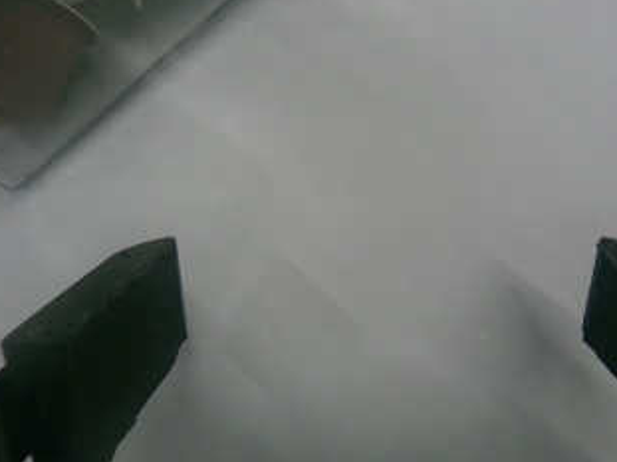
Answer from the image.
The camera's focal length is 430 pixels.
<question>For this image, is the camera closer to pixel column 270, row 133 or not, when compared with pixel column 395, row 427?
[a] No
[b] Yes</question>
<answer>a</answer>
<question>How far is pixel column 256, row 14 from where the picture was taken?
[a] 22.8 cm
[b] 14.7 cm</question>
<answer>b</answer>
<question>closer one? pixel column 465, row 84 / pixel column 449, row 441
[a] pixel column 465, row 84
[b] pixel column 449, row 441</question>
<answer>b</answer>
